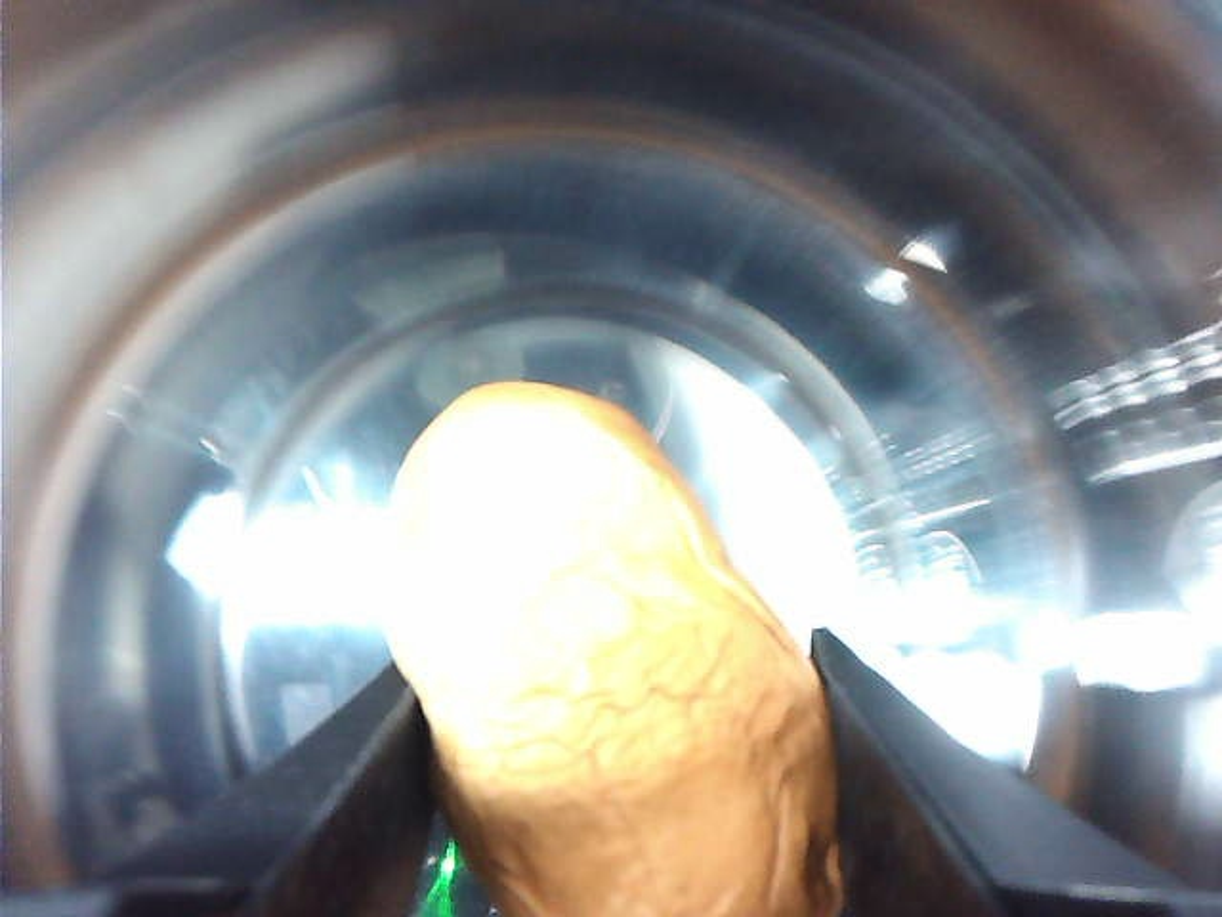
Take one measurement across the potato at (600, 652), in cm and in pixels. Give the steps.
Actual span ≈ 4.8 cm
Edges: (395, 662), (794, 643)
Span in the image = √((794 - 395)² + (662 - 643)²) = 399 px
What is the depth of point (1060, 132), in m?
0.126
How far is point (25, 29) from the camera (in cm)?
10.5
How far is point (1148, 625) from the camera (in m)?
0.133
